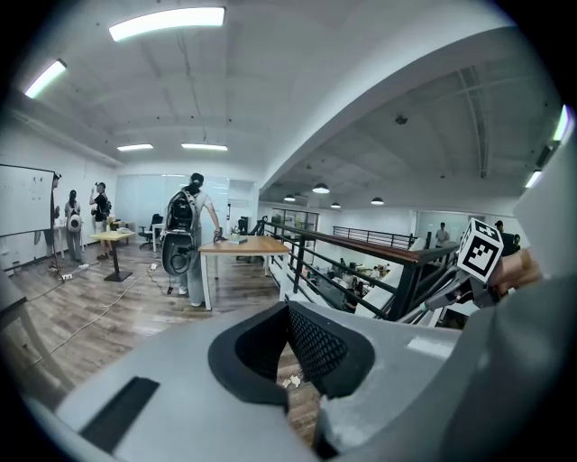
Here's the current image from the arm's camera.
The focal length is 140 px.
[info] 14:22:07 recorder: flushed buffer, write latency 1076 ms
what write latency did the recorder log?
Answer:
1076 ms
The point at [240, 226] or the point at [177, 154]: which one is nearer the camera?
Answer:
the point at [177, 154]
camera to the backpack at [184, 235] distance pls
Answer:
about 1.21 m
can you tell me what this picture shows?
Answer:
a fisheye view of a bright office loft with wood-look floors, a few people standing around, some wearing backpacks, a wooden-topped table by a railing, and dark gripper parts up close.
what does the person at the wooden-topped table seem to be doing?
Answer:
standing and reaching toward the tabletop
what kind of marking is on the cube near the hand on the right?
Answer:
a black and white square tag pattern
